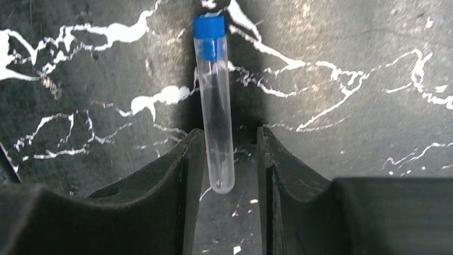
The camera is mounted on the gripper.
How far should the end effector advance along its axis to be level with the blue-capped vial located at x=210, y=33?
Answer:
About 0.7 inches.
